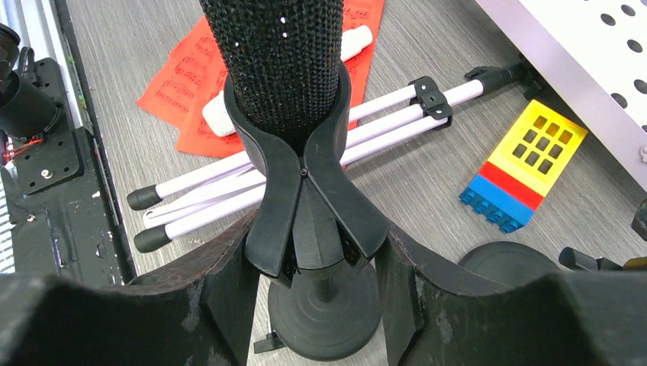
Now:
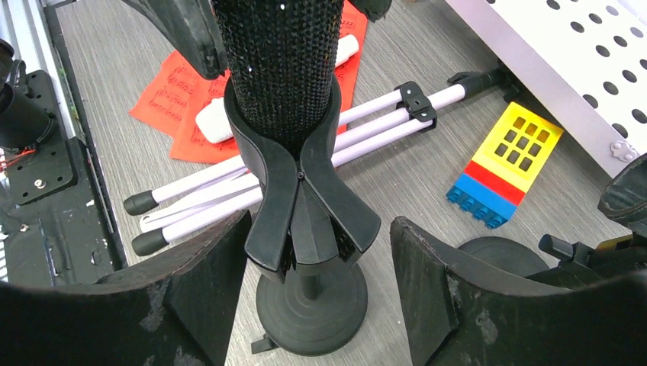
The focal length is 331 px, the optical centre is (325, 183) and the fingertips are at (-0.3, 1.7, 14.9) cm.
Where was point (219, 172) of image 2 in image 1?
[225, 167]
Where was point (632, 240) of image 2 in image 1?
out of view
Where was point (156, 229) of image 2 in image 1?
[159, 225]
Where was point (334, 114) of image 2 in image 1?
[342, 109]
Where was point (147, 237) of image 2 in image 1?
[150, 233]
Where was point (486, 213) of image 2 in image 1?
[501, 217]
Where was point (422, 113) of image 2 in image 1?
[437, 110]
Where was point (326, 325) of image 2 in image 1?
[340, 330]
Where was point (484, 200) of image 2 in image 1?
[499, 203]
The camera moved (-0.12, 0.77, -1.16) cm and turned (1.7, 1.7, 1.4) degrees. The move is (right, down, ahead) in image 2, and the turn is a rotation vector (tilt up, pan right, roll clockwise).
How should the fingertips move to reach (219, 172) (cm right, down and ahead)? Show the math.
Match in image 1: (225, 167)
Lens distortion: small
Corrected for the turn = (225, 167) rotated by (-1.7, -1.7, -1.4) degrees = (214, 179)
Parallax in y = 179 − 172 = 7 px, too small to triangulate
Depth by eye ≈ 31.9 cm
Right of the camera = (x − centre x) × depth / focal length = (219 − 325) × 31.9 / 331 = -10.2 cm
Down from the camera = (y − centre y) × depth / focal length = (172 − 183) × 31.9 / 331 = -1.1 cm
From the fingertips = (right, down, depth) − fingertips = (-10.2, -1.1, 31.9) − (-0.3, 1.7, 14.9) = (-9.9, -2.8, 17.0) cm
Is that point where the fingertips would close? no
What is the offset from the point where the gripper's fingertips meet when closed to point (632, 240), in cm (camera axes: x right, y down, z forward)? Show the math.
Match in image 1: out of view, so can't triangulate
Depth by eye ≈ 17.7 cm
Right of the camera ≈ 16.6 cm
Down from the camera ≈ 3.1 cm
From the fingertips = (right, down, depth) − fingertips = (16.6, 3.1, 17.7) − (-0.3, 1.7, 14.9) = (16.9, 1.4, 2.8) cm
Is that point where the fingertips would close? no
